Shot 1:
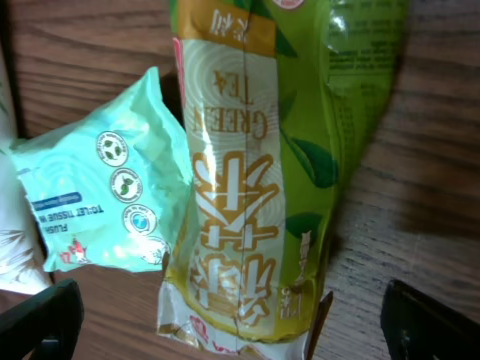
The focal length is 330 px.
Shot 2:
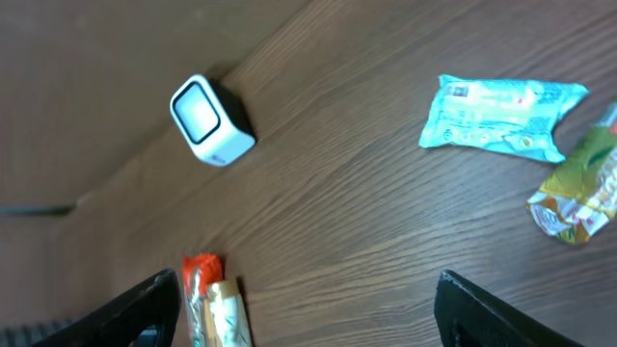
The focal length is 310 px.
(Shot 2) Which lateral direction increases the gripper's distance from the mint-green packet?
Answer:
left
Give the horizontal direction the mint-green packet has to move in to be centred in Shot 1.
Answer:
right
